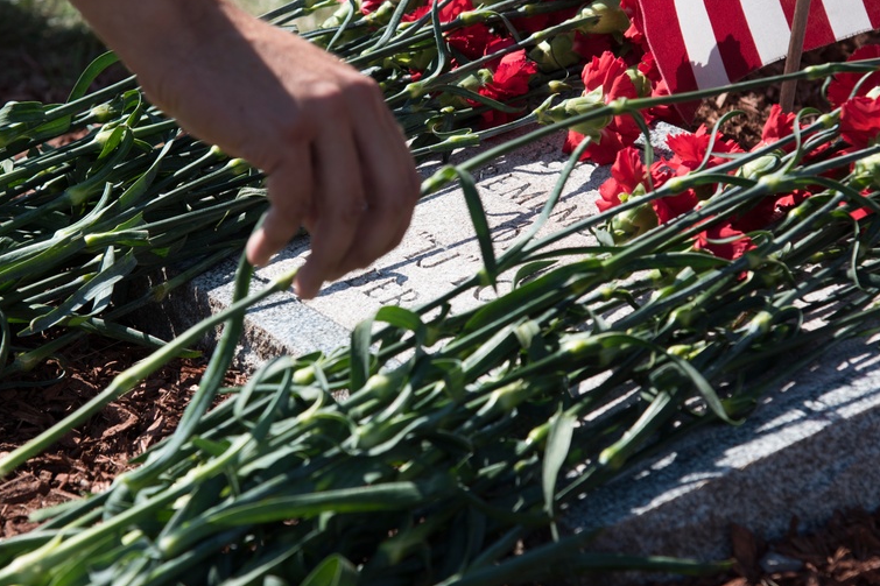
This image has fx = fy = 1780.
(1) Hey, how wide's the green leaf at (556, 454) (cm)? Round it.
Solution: Around 1cm, I'd say.
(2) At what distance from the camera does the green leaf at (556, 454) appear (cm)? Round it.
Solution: About 73cm from the camera.
